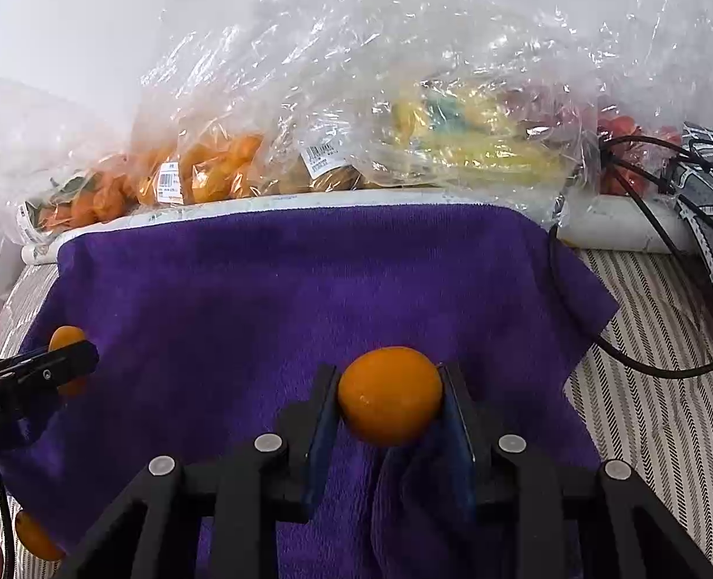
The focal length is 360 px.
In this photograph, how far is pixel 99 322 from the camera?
0.22 meters

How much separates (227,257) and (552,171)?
19.4 cm

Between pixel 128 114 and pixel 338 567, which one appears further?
pixel 128 114

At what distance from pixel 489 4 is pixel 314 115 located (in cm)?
14.4

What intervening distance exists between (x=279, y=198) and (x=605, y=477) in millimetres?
212

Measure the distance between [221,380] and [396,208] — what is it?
0.415ft

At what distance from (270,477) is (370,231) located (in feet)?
0.46

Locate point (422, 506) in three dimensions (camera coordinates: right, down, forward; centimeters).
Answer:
(2.2, 7.9, 11.2)

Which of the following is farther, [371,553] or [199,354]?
[199,354]

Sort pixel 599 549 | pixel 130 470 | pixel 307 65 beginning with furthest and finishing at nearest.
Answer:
1. pixel 307 65
2. pixel 130 470
3. pixel 599 549

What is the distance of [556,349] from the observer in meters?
0.11

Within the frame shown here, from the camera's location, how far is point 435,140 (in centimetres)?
19.1

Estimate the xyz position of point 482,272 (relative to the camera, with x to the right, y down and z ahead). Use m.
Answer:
(0.058, -0.008, 0.160)

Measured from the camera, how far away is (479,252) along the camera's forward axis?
16.4cm

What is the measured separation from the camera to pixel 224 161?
0.27 meters

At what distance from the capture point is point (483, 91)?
17.9cm

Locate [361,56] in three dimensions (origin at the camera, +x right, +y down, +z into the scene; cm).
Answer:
(0.0, -16.4, 21.5)

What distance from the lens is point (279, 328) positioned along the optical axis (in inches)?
7.25

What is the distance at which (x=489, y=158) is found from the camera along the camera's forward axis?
175 millimetres

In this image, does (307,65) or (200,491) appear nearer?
(200,491)

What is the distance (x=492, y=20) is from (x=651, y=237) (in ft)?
0.56

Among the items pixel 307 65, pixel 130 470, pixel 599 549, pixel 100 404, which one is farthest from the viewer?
pixel 307 65

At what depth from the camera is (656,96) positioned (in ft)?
0.54
